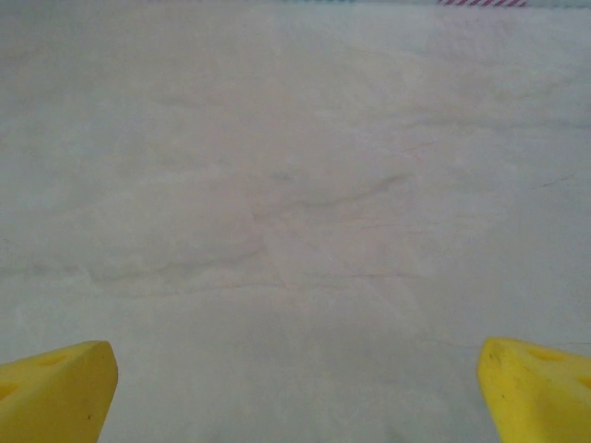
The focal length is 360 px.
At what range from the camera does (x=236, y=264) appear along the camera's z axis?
0.189 metres

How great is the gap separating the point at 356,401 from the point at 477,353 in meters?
0.058

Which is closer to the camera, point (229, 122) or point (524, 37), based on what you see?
point (229, 122)

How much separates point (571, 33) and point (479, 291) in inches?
11.45

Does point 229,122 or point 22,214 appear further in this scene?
point 229,122

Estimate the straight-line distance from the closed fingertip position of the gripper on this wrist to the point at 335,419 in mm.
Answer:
69

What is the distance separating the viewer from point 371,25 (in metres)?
0.343

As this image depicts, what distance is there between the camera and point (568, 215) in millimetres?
199

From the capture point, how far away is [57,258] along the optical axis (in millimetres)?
196

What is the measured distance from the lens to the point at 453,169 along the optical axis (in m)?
0.224

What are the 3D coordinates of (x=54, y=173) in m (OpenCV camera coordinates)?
(-0.156, -0.033, 0.237)

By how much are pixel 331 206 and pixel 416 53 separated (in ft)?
0.616

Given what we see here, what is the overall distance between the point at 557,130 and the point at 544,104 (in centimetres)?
2.9

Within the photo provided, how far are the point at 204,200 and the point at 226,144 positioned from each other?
0.051 metres

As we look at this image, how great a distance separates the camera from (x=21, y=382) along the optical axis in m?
0.069

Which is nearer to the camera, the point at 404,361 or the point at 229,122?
the point at 404,361

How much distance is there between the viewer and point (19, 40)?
0.354m

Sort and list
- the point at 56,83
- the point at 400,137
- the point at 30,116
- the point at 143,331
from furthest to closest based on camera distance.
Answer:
1. the point at 56,83
2. the point at 30,116
3. the point at 400,137
4. the point at 143,331

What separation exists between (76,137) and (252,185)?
14.2 centimetres

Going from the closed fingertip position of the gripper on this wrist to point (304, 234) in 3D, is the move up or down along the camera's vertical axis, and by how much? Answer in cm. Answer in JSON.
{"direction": "up", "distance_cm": 2.8}

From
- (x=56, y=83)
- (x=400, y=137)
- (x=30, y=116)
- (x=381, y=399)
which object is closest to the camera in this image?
(x=381, y=399)

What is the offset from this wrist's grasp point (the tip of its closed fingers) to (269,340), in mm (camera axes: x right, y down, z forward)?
(-11, 18, 72)

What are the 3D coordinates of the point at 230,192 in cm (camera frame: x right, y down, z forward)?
(-3.7, -1.8, 22.0)

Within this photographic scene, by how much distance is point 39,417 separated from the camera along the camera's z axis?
0.067 meters

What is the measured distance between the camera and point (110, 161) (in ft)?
0.793

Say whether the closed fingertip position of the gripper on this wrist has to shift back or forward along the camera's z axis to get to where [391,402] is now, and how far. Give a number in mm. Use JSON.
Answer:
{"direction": "forward", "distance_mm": 54}

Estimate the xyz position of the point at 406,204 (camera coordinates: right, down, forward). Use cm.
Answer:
(6.7, -1.1, 20.9)
